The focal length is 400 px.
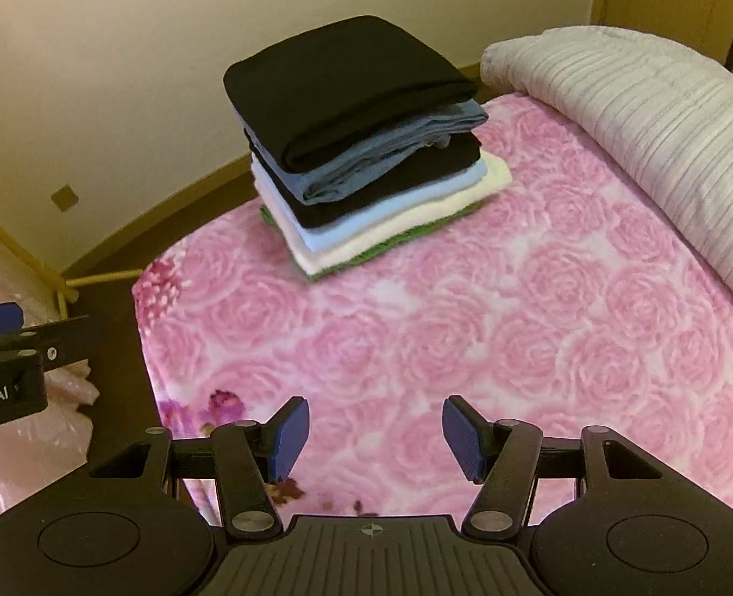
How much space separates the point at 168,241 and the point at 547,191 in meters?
1.32

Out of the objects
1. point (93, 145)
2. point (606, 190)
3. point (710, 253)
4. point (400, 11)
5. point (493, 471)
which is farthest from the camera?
point (400, 11)

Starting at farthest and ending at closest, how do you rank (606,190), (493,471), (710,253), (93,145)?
(93,145) > (606,190) > (710,253) > (493,471)

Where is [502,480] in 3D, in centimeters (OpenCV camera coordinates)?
(2.6, 3.5, 6.8)

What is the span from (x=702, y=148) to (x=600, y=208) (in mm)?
223

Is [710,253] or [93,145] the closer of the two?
[710,253]

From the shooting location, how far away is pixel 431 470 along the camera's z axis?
0.42 m

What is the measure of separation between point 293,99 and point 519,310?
0.38 m

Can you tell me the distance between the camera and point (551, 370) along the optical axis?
18.33 inches

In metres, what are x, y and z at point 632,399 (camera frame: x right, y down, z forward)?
(0.341, 0.129, 0.428)

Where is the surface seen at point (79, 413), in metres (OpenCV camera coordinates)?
(-0.936, 0.366, 1.037)

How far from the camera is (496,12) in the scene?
4.509 ft

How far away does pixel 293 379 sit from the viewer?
19.19 inches

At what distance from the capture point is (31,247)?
116.1 centimetres

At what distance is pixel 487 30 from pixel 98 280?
186.1 cm

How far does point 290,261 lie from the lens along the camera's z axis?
568 millimetres

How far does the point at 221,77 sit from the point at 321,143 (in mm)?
1091

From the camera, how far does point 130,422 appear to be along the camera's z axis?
103.1 cm

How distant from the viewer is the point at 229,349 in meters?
0.51

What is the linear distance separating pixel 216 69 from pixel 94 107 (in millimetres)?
427

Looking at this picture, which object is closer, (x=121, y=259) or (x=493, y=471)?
(x=493, y=471)

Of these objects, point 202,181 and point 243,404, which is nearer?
point 243,404

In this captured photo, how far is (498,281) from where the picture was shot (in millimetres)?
533
